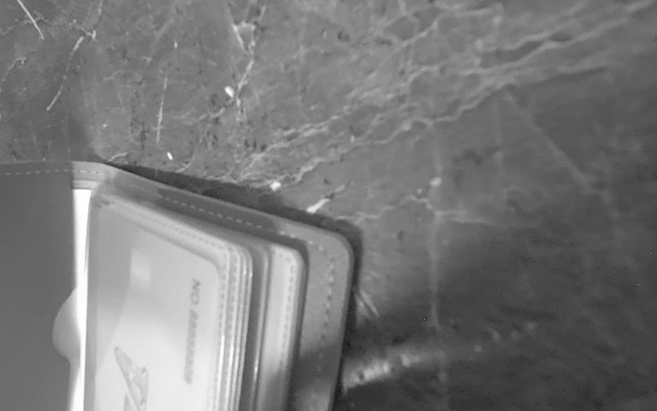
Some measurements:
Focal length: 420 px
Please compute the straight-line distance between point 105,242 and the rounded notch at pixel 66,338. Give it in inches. 1.6
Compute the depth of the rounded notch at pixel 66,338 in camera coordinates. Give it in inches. 5.3
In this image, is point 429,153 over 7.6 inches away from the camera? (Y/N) N
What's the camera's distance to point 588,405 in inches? 3.0
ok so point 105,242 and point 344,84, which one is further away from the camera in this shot point 105,242
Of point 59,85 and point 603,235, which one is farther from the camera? point 59,85
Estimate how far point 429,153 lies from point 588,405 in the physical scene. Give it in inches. 1.9
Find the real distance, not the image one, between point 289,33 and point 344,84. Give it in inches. 0.7
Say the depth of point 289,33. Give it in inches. 3.7
